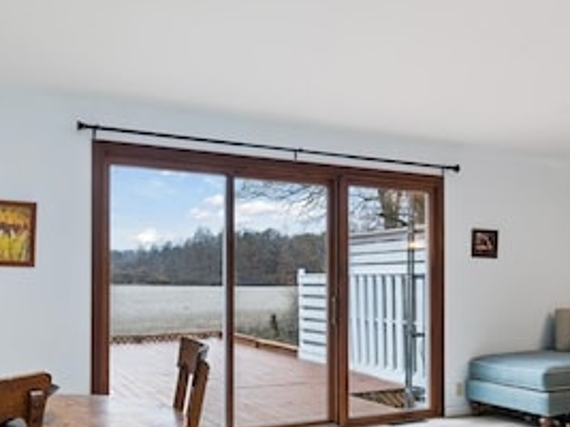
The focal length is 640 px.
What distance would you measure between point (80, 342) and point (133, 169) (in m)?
1.23

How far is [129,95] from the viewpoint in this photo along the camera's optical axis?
4277mm

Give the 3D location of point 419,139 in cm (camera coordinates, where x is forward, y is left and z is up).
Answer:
(549, -115, 61)

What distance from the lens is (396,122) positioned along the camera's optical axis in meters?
4.91

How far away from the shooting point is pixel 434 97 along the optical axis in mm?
4235

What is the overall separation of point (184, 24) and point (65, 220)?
1.72 meters

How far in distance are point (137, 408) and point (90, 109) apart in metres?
2.57

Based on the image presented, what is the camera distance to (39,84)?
4091 mm

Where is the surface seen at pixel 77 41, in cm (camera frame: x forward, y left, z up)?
(336, 104, 86)

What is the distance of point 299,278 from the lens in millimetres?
5044

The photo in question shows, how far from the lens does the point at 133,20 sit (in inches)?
121

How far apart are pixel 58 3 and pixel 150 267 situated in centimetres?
206

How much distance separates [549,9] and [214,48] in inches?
64.0

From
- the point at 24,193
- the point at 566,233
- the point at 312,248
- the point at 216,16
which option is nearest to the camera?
the point at 216,16

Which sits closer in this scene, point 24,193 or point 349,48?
point 349,48

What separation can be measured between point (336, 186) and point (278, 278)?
2.94 feet

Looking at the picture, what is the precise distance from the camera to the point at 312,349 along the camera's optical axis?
16.6ft

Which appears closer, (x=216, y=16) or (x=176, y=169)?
(x=216, y=16)

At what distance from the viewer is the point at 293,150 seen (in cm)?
497

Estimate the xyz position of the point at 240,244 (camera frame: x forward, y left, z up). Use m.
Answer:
(4.77, 0.33, -0.24)

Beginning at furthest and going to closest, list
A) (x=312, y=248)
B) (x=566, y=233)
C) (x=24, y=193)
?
(x=566, y=233) → (x=312, y=248) → (x=24, y=193)

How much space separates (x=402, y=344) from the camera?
5.42 m

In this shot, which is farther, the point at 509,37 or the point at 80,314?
the point at 80,314
